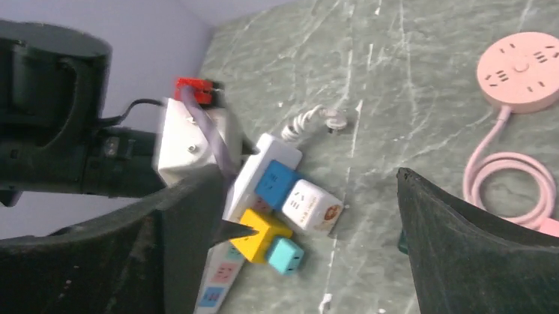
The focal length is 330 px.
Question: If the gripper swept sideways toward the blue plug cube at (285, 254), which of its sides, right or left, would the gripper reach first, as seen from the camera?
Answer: right

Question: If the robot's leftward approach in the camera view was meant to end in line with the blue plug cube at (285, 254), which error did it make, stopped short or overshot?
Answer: stopped short

